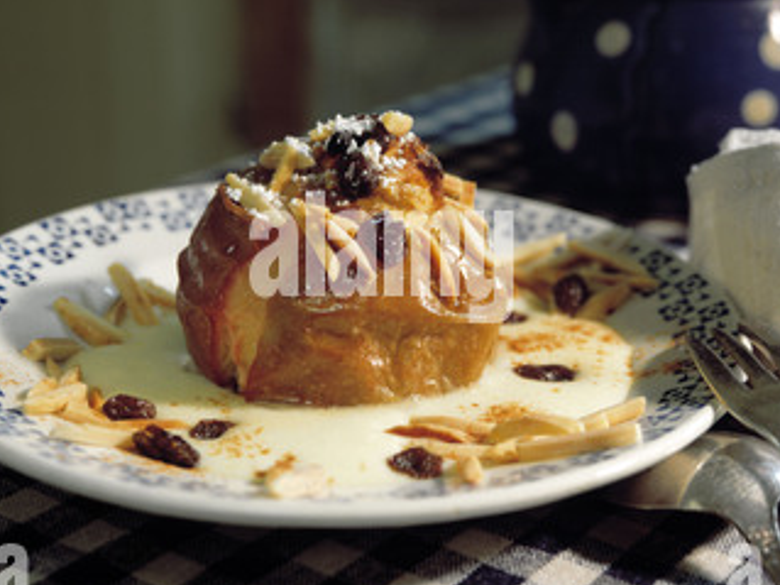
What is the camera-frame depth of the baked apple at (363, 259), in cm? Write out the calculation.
Edges: (177, 264), (508, 264)
True span across the line of sight ≈ 7.6 cm
Apparent span = 508 − 177 = 331 px
Focal length ≈ 1660 px
Distance = focal length × true span ÷ apparent span = 1660 × 7.6 ÷ 331 = 38.1 cm
